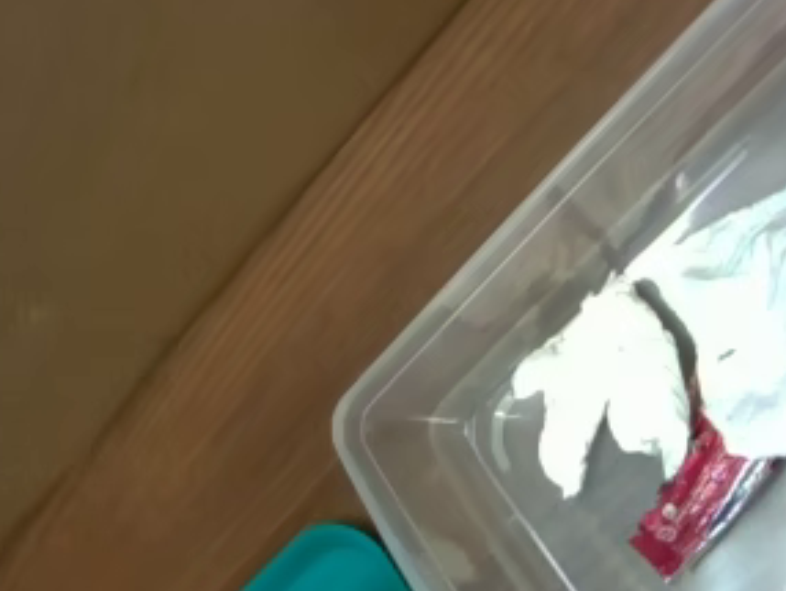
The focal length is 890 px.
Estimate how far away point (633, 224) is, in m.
0.434
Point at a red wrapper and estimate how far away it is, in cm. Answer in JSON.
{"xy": [718, 479], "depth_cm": 37.3}
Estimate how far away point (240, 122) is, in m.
0.511
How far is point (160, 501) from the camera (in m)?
0.639
